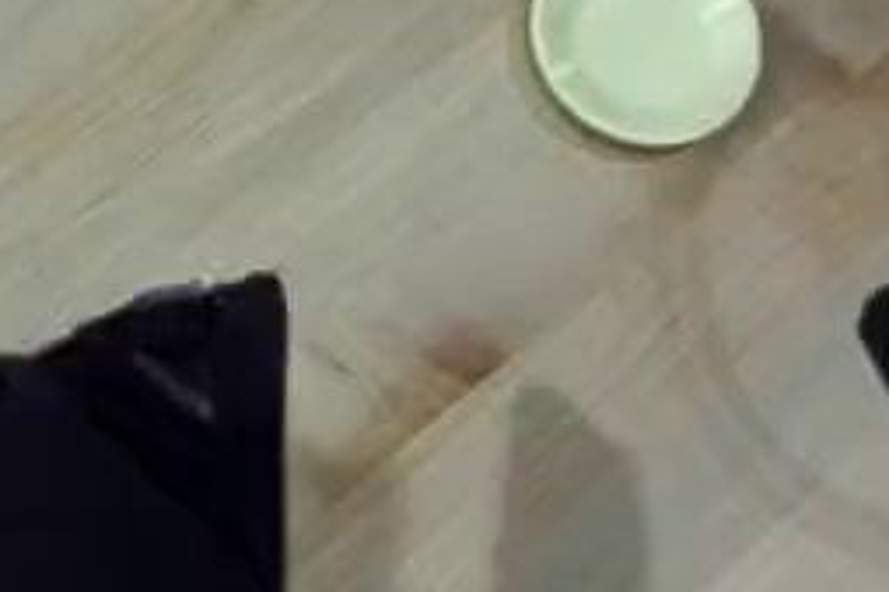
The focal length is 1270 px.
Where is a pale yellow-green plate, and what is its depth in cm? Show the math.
Location: (638, 19)
Edge pixels: (530, 36), (761, 36)
Size in pixels = 761 - 530 = 231 px
True size ≈ 8.0 cm
Depth = focal length × true size / size in pixels = 1270 × 8.0 / 231 = 44.0 cm
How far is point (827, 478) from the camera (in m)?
0.41
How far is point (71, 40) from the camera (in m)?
0.41
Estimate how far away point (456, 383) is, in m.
0.40
